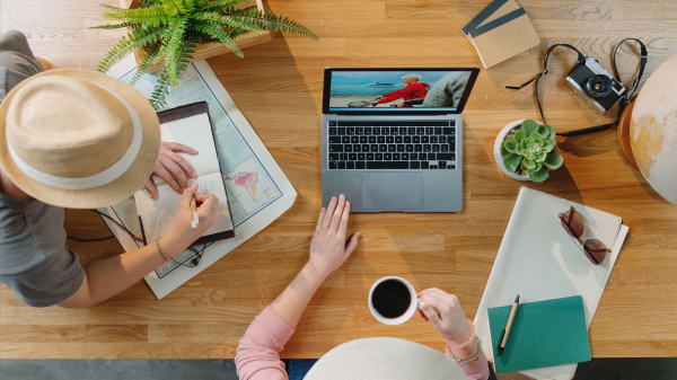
I'm wondering how far the beige notepad seen at (504, 37) is from the laptop seen at (394, 138). Answer in centimetres. Roughly is fine. -> 33
If I drew a straight line from the laptop keyboard seen at (392, 144) to the open notebook seen at (203, 166), how long would it be in centimetres? Roughly is fine. -> 40
how long the teal notebook seen at (541, 334) is in centimetres? Roughly is fine. -> 20
Edge to edge, how wide is the teal notebook seen at (541, 334) in centimetres? Roughly is fine. -> 14
Could you tell me the width of the laptop seen at (394, 138) in centimetres? Roughly is fine. -> 35
To grasp the beige notepad seen at (504, 37), what opening width is needed in centimetres? Roughly is fine. -> 9
